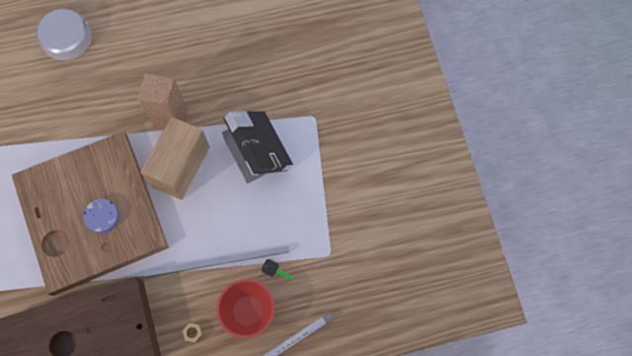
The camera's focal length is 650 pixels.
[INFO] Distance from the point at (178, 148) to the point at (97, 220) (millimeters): 164
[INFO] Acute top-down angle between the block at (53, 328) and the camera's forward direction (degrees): 72
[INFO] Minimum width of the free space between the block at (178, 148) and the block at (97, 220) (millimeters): 8
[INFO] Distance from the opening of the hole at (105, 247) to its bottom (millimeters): 4
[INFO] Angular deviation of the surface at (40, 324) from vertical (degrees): 90
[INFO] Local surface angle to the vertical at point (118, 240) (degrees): 90
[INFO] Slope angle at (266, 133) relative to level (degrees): 46
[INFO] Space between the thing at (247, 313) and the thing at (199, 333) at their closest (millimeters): 38
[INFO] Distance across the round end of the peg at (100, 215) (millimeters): 51
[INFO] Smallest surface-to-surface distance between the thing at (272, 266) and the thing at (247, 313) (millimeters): 31
